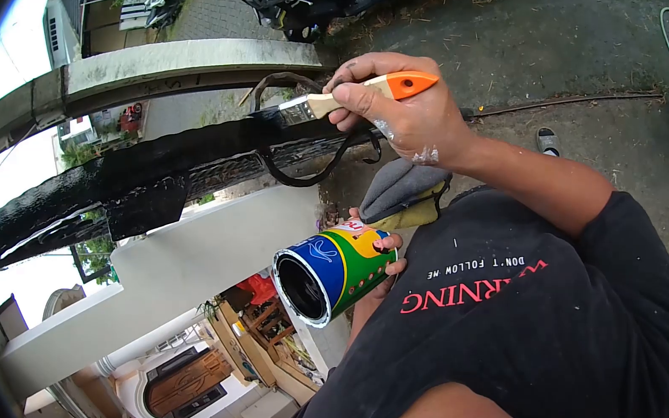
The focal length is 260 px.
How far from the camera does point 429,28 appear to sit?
1.26 meters

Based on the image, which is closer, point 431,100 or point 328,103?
point 431,100

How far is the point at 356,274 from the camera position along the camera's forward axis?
277 mm

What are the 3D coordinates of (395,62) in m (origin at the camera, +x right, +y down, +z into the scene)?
(0.042, -0.106, 0.163)

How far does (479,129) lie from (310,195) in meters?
1.12

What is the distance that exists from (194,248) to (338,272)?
1.31m

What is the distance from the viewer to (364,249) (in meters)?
0.30

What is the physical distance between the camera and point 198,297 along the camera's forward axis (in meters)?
1.36

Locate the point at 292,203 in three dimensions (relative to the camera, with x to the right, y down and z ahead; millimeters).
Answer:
(-268, -37, 1674)

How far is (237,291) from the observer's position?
2215mm

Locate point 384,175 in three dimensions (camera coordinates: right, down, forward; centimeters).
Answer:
(7.0, -4.8, 36.2)

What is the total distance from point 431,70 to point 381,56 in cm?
3.8

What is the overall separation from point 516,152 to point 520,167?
0.01m

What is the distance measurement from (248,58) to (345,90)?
143.5 centimetres

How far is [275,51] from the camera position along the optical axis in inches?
55.48

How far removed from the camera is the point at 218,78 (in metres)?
1.26

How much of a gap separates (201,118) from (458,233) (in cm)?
491.6

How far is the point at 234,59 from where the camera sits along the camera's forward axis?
121.8 cm

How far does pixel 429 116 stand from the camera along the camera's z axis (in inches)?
6.54
